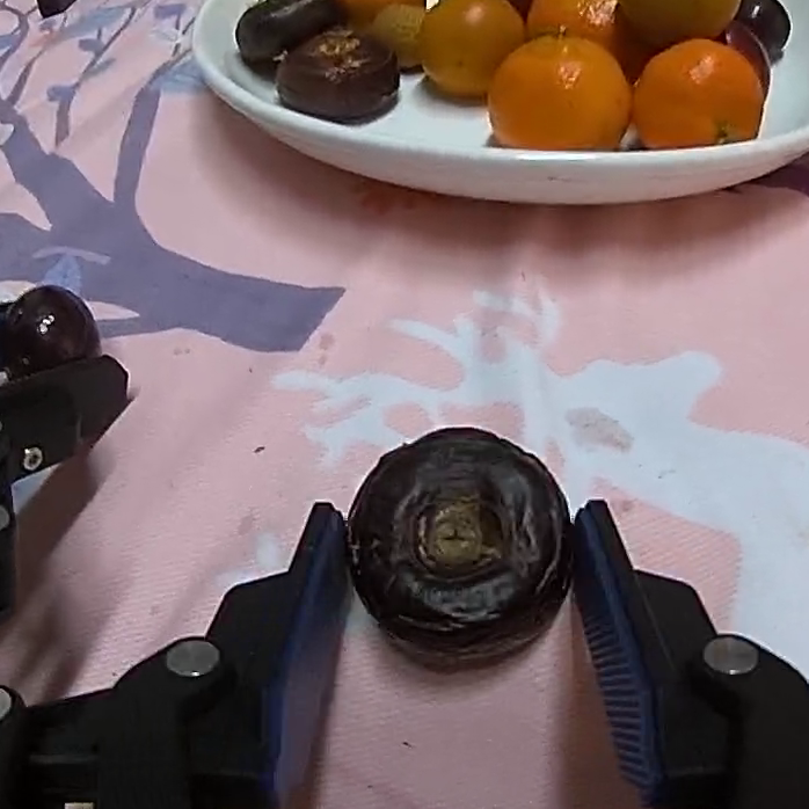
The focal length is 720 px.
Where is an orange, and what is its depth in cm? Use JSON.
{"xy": [560, 89], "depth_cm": 18.4}
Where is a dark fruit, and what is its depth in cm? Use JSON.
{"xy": [457, 518], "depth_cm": 11.9}
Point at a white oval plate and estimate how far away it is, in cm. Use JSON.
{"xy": [417, 147], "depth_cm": 16.6}
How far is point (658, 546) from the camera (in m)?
0.136
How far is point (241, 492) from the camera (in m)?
0.147
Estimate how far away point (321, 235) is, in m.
0.200
